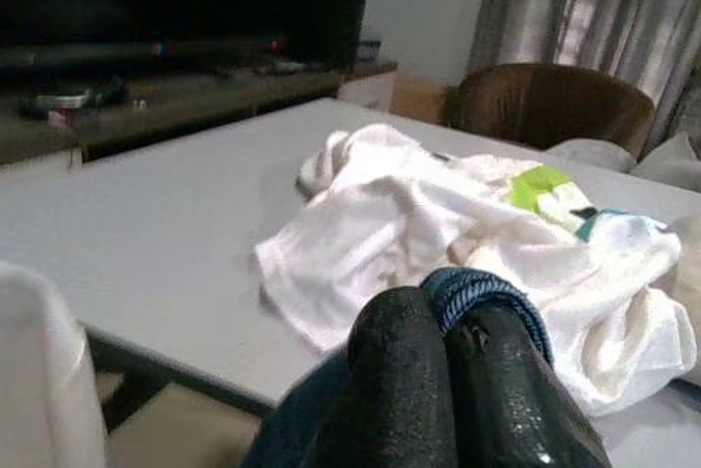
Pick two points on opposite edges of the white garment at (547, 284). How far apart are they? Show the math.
Actual size ≈ 27.3 cm
Edge pixels: (292, 223), (687, 318)
Apparent size = √((687 − 292)² + (318 − 223)²) = 406 px
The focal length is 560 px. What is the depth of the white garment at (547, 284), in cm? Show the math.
Depth = focal length × actual size / apparent size = 560 × 27.3 / 406 = 37.7 cm
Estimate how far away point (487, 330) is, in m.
0.077
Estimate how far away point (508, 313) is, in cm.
8.4
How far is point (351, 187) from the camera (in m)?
0.422
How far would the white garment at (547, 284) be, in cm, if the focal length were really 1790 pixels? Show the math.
Depth = focal length × actual size / apparent size = 1790 × 27.3 / 406 = 120.4 cm
